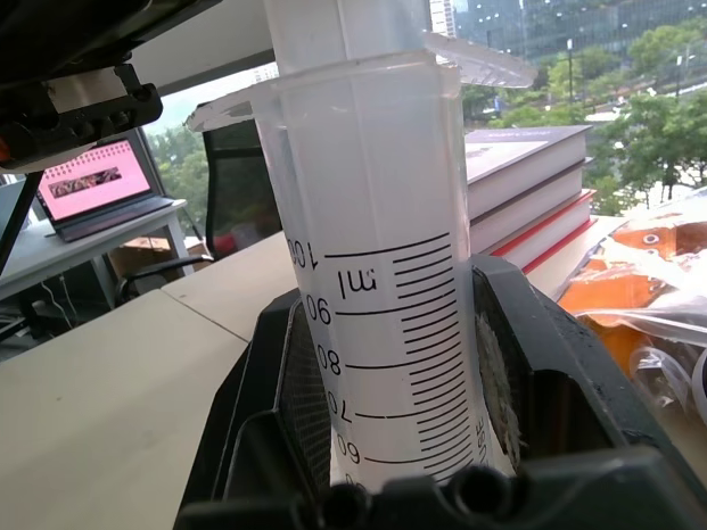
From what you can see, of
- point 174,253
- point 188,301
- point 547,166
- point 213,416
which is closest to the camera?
point 213,416

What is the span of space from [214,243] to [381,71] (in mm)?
1199

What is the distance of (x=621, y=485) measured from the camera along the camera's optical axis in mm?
51

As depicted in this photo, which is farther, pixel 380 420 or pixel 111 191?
pixel 111 191

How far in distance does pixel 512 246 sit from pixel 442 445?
35.5cm

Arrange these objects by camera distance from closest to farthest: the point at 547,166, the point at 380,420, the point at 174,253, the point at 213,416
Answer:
the point at 213,416 → the point at 380,420 → the point at 547,166 → the point at 174,253

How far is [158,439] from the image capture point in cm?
32.7

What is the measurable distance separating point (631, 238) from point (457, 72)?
0.246m

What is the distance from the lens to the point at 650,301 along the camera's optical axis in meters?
0.207

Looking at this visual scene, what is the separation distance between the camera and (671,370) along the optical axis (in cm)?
19.3

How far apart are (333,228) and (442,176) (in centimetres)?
2.0

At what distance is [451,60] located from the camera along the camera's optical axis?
0.251 feet

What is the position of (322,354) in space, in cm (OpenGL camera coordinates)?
(-0.6, -1.7, -8.5)

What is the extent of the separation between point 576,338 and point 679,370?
16.9cm

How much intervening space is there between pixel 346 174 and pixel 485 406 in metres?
0.057

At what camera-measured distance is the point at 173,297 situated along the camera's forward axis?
567 millimetres

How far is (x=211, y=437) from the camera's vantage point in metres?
0.061

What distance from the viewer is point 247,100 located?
3.01 inches

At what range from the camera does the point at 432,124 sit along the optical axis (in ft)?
0.236

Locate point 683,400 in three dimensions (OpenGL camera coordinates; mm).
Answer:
(151, -62, -205)

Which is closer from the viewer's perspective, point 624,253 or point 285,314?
point 285,314

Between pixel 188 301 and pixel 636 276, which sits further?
pixel 188 301

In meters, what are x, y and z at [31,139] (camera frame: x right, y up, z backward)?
(-0.078, 0.030, -0.107)
